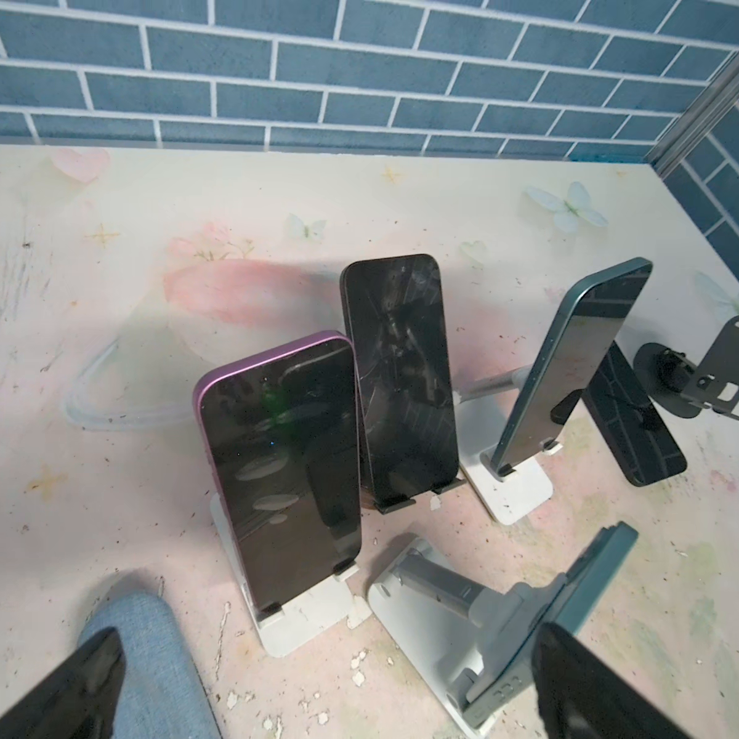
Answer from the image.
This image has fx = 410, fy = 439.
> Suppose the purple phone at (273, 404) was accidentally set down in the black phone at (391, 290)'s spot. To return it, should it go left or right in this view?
Left
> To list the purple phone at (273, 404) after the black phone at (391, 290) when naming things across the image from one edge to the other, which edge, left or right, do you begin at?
Right
